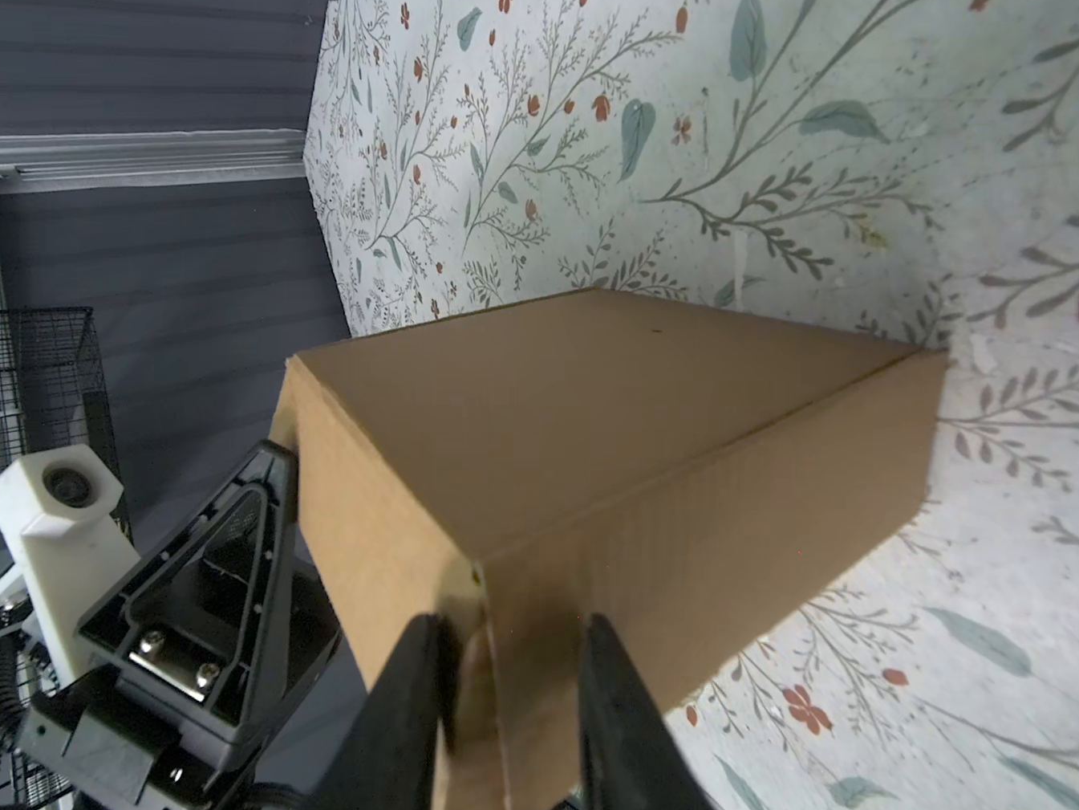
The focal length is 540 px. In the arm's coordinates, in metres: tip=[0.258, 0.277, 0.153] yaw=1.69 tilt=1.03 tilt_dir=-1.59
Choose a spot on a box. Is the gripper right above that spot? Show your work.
Box: at (654, 463)
Spot straight below the gripper: (687, 556)
Offset right in the image ≈ -0.003 m
Offset up in the image ≈ 0.024 m
Image right, in the arm's axes = (cos(yaw), sin(yaw)) = (cos(1.69), sin(1.69)) = (-0.119, 0.993)
Image up, in the arm's axes = (-sin(yaw), cos(yaw)) = (-0.993, -0.119)
Move = offset right × image right + offset up × image up = -0.003 × (-0.119, 0.993) + 0.024 × (-0.993, -0.119) = (-0.023, -0.006) m
New position = tip + move = (0.258, 0.277) + (-0.023, -0.006) = (0.235, 0.271) m
Length of the move = √((-0.023)² + (-0.006)²) = 0.024 m
Lined up (within 0.02 m)? 0.024 ≥ 0.02, so no
